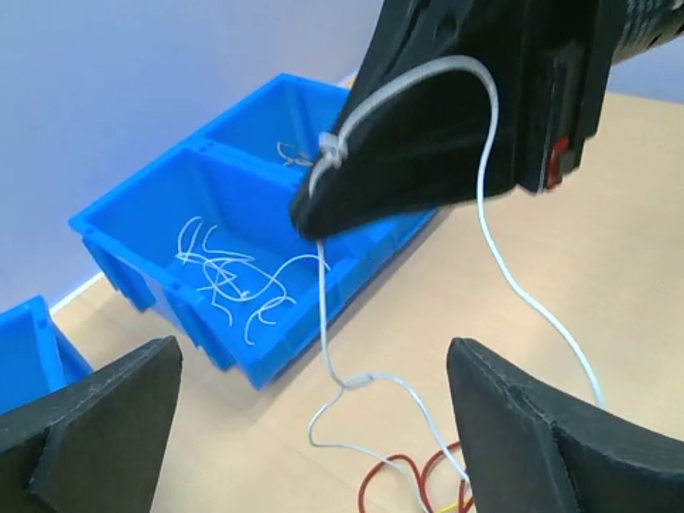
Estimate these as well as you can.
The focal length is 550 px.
**Question:** Q: distance between point 119,301 and point 616,433? In inches, please.
**Answer:** 23.0 inches

**Question:** Give me the depth of point 126,310. In inches, please.
**Answer:** 22.8 inches

**Question:** Is the camera more than 10 inches away from point 102,324? Reply YES or NO.
**Answer:** YES

**Question:** Can you tell how far point 115,476 is from the camera? In inches, please.
**Answer:** 4.0 inches

**Question:** Which is nearer in depth, point 390,462 or point 616,433?
**Answer:** point 616,433

**Question:** How far into the scene is point 119,301, counting from the camera? In inches, please.
**Answer:** 23.3 inches

**Question:** For this image, determine the depth of point 233,150. In inches, please.
**Answer:** 21.9 inches

**Question:** What distance is there between point 233,150 and point 390,462? In inches, please.
**Answer:** 13.1 inches

